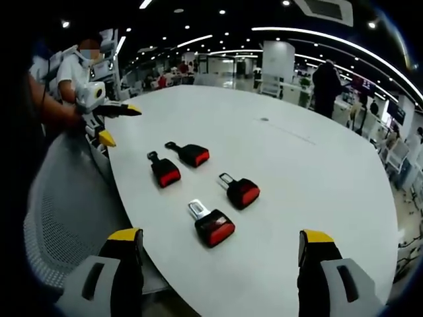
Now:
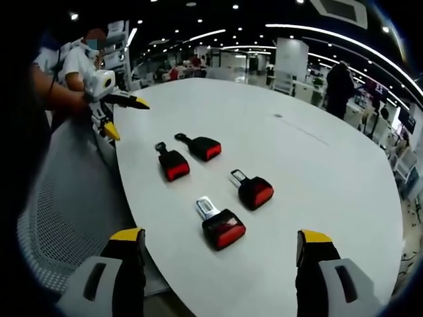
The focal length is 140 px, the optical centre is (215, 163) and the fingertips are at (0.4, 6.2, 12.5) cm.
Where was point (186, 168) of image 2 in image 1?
[177, 174]
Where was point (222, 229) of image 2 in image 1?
[213, 228]
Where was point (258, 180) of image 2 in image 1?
[244, 182]
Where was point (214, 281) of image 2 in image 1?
[209, 276]
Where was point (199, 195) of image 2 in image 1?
[191, 199]
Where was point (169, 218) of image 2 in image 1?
[164, 221]
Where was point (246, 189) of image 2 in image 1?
[233, 191]
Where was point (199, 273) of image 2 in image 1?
[194, 269]
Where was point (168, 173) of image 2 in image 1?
[160, 180]
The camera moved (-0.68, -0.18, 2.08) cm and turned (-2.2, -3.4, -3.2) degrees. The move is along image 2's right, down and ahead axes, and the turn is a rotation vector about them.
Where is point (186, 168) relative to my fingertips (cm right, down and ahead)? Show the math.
Match in image 1: (177, 174)
Lens distortion: small
Without the rotation = (177, 174) rotated by (2.2, 3.4, 3.2) degrees = (185, 167)
Shift in x = 185 - 186 = -1 px, too small to triangulate
Depth by eye ≈ 28.1 cm
Right of the camera = (x - centre x) × depth / focal length = (186 - 215) × 28.1 / 140 = -5.8 cm
Down from the camera = (y - centre y) × depth / focal length = (168 - 163) × 28.1 / 140 = 1.0 cm
From the fingertips = (right, down, depth) - fingertips = (-5.8, 1.0, 28.1) - (0.4, 6.2, 12.5) = (-6.2, -5.2, 15.6) cm
Between the fingers? no
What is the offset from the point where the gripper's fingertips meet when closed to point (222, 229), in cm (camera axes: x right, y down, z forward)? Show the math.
Match in image 1: (213, 228)
Lens distortion: small
Without the rotation = (213, 228) rotated by (2.2, 3.4, 3.2) degrees = (218, 222)
Shift in y = 222 - 229 = -7 px, too small to triangulate
Depth by eye ≈ 17.6 cm
Right of the camera ≈ 0.9 cm
Down from the camera ≈ 9.0 cm
From the fingertips = (right, down, depth) - fingertips = (0.9, 9.0, 17.6) - (0.4, 6.2, 12.5) = (0.5, 2.8, 5.1) cm
Between the fingers? no
